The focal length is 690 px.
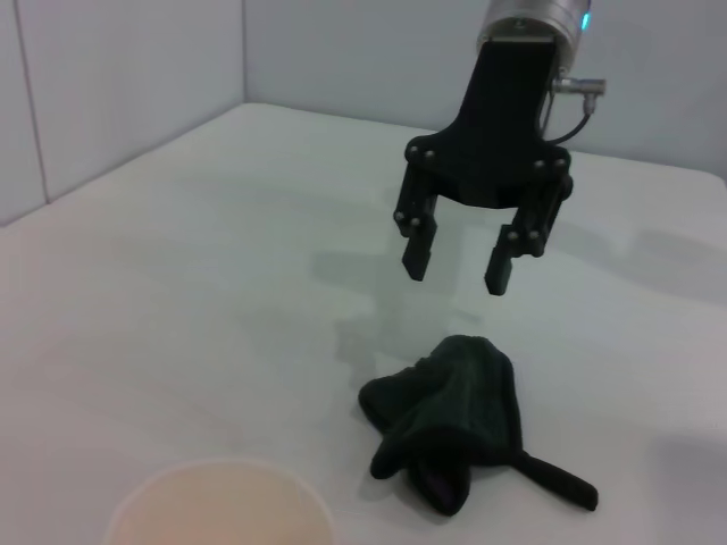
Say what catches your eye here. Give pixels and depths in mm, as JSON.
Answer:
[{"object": "table", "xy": [454, 274], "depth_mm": 548}]

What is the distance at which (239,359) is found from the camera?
16.94 inches

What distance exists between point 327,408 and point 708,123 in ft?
2.004

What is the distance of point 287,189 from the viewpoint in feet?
2.219

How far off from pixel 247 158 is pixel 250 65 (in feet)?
0.723

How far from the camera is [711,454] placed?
0.385 meters

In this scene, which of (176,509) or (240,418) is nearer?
(176,509)

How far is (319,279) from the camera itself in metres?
0.524

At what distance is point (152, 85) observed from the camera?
71.6cm

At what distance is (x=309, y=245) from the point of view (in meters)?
0.572

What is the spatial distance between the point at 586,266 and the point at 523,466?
0.259m

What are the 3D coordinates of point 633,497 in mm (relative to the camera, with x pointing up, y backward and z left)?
(-112, -353, -140)

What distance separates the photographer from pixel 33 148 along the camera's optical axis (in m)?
0.578

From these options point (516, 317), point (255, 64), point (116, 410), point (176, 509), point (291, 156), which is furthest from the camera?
point (255, 64)

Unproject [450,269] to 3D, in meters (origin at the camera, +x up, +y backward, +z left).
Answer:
(0.005, -0.554, -0.076)

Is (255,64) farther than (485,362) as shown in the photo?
Yes

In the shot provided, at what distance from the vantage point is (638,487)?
1.180 ft

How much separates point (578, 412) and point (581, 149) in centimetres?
51.0
